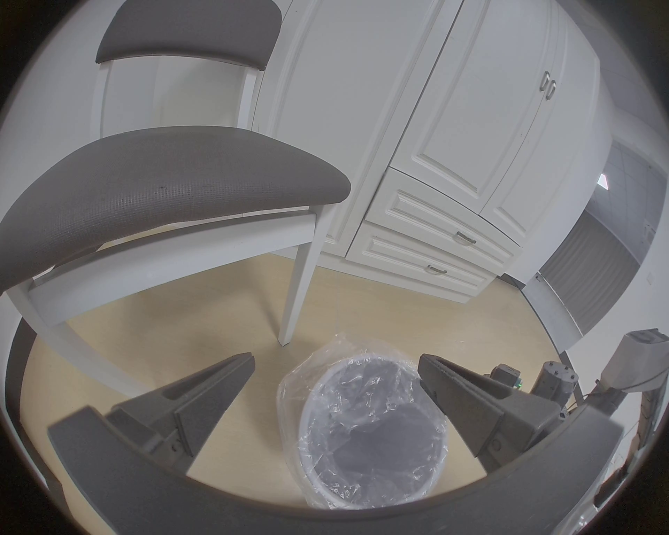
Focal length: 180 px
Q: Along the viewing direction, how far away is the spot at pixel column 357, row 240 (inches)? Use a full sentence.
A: The spot at pixel column 357, row 240 sits 25.2 inches from the camera.
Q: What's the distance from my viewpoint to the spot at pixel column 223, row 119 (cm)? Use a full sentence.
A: Relative to the camera, the spot at pixel column 223, row 119 sits at a depth of 36.4 centimetres.
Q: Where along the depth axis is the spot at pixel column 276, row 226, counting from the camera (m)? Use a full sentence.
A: The spot at pixel column 276, row 226 is at a depth of 0.184 metres.
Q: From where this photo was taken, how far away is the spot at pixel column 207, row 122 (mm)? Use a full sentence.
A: The spot at pixel column 207, row 122 is at a depth of 360 millimetres.
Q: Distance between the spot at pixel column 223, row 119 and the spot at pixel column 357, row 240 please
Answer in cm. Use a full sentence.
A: Measured in 3D, the distance from the spot at pixel column 223, row 119 to the spot at pixel column 357, row 240 is 57.3 centimetres.
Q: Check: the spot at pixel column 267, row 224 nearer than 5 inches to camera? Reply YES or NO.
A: NO
